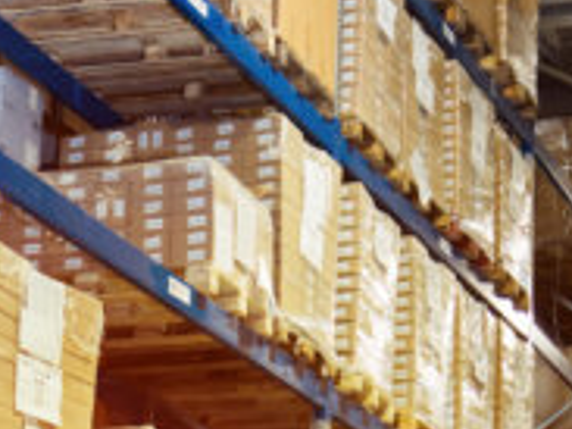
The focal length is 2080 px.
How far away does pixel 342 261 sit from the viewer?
7974 mm

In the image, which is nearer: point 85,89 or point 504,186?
point 85,89

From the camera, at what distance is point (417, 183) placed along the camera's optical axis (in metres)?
8.77

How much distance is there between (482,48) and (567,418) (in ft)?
10.7

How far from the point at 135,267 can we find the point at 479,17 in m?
3.92

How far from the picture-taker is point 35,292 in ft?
19.0

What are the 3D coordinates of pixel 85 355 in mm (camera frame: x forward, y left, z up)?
(6055, 579, -408)

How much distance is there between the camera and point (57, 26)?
739 cm

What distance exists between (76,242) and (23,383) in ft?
1.97

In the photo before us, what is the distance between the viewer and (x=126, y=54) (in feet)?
25.0

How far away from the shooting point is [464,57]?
32.2 ft

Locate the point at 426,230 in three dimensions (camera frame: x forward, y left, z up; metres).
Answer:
(9.00, -0.61, -0.07)

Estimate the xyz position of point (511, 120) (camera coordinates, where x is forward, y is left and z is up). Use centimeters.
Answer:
(1055, -114, 48)

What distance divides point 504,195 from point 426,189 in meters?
1.26

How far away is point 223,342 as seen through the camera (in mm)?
6930

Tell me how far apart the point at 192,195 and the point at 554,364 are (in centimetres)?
489

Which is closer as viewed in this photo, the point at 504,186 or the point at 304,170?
the point at 304,170

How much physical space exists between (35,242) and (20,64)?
88 centimetres

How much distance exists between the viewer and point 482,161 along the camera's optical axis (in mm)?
9730

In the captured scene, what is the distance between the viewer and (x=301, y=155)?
7.50m
